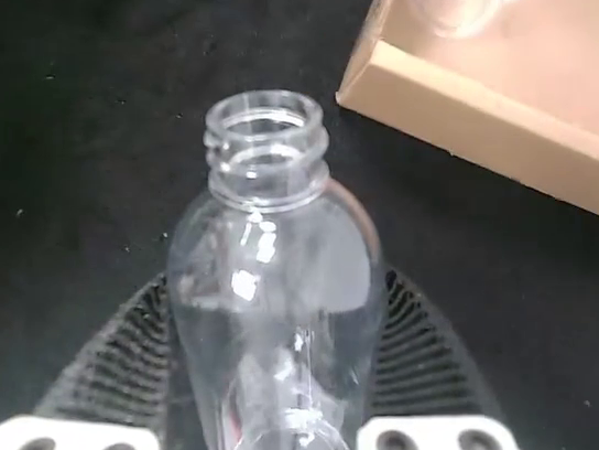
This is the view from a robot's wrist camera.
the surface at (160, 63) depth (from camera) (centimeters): 19.0
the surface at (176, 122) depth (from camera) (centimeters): 19.0
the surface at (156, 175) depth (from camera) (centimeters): 18.8
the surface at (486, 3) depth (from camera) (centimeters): 20.3
